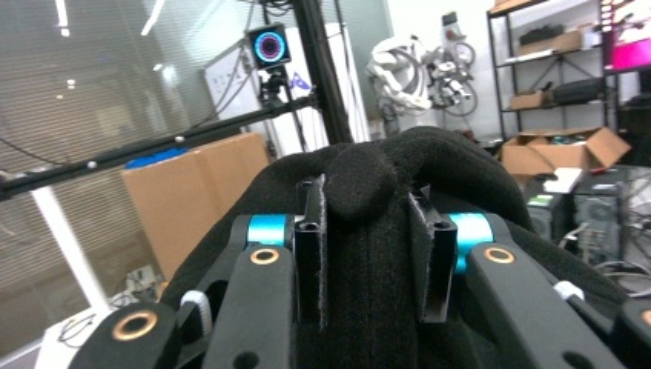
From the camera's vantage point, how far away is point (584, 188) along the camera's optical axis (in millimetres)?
1420

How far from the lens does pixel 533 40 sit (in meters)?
2.72

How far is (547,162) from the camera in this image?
2.17 m

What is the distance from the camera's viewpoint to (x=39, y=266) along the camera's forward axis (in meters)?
2.03

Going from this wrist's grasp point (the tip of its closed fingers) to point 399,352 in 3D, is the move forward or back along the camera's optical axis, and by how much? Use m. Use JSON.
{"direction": "back", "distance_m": 0.029}

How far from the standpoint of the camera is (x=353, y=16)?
2898 millimetres

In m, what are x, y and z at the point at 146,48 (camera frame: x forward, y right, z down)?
(2.270, -1.224, -0.928)

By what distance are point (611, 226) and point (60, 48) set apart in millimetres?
3035

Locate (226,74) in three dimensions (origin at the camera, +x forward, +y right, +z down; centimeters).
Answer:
(221.9, -65.9, -72.9)

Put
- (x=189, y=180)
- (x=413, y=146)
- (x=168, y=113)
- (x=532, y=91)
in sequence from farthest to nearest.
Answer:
1. (x=532, y=91)
2. (x=168, y=113)
3. (x=189, y=180)
4. (x=413, y=146)

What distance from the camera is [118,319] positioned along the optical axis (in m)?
0.06

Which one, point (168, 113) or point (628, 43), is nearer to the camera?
point (628, 43)

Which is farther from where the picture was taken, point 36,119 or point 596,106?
point 596,106

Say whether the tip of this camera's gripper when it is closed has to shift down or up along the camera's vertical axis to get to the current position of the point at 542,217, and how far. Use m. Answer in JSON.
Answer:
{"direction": "down", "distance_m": 0.129}

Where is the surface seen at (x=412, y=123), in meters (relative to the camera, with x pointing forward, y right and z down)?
(2.990, 0.777, -0.539)

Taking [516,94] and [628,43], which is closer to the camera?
[628,43]

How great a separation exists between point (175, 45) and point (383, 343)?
8.935 ft

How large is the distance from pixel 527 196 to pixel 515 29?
6.905ft

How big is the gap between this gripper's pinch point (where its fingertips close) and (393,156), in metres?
0.02

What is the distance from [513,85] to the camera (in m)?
2.99

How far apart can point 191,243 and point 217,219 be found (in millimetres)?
180

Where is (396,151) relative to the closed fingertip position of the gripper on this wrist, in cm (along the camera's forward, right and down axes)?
(0.0, 1.5, -1.8)

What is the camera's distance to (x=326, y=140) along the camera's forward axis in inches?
57.02

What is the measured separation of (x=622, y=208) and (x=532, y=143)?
3.741 ft

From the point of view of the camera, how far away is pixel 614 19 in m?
1.28

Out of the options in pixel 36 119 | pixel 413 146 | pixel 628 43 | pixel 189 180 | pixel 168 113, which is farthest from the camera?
pixel 168 113

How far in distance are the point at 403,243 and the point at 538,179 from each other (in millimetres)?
1749
